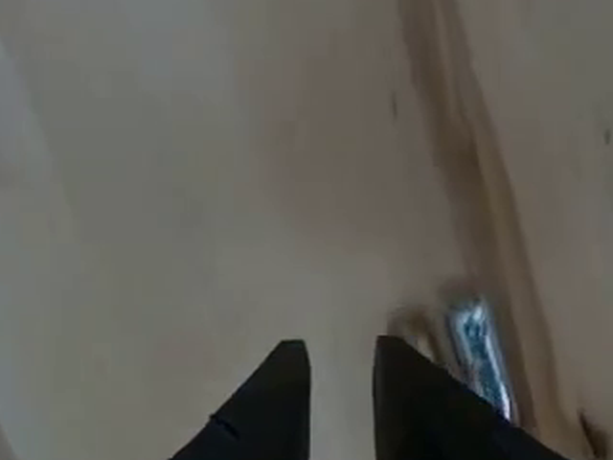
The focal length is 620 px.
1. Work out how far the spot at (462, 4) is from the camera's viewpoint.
125 millimeters.
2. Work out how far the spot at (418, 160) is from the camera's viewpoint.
133 millimeters.
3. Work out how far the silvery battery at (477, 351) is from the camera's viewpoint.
144 millimeters.
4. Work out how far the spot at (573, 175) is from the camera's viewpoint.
132 millimeters.
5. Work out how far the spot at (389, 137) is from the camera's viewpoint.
132 millimeters.
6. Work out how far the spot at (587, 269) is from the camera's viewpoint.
138 millimeters.
